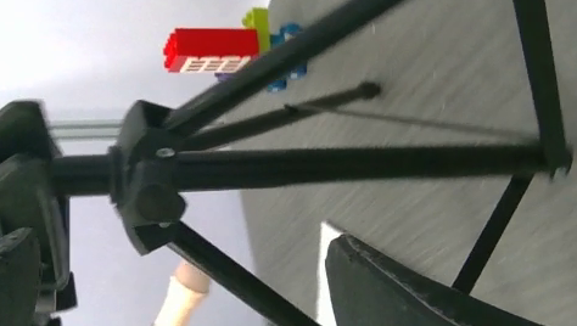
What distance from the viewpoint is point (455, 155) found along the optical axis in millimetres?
290

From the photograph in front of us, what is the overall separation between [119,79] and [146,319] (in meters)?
0.403

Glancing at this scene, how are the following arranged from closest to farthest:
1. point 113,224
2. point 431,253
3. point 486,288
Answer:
point 486,288 < point 431,253 < point 113,224

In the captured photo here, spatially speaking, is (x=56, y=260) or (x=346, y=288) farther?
(x=56, y=260)

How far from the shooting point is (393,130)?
19.22 inches

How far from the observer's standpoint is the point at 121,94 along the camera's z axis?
0.901 meters

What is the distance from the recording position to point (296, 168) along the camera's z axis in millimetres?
246

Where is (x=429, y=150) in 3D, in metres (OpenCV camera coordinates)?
(0.070, -0.006, 0.288)

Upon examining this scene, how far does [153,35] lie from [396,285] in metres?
0.755

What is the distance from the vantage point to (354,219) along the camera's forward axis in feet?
1.822

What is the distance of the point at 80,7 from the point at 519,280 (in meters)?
0.630

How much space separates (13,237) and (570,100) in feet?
1.014

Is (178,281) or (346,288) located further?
(178,281)

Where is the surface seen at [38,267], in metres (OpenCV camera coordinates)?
(-0.071, 0.030, 0.139)

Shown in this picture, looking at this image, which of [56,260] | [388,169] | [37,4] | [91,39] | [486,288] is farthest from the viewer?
[91,39]

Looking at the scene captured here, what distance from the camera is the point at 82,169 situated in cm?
21.3

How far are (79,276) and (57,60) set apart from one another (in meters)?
0.351

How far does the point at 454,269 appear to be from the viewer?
1.379ft

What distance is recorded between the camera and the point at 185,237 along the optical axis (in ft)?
0.727

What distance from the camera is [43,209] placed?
200mm

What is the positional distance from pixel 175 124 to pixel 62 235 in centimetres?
7.2

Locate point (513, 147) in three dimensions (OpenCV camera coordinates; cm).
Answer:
(11.4, -0.7, 29.7)
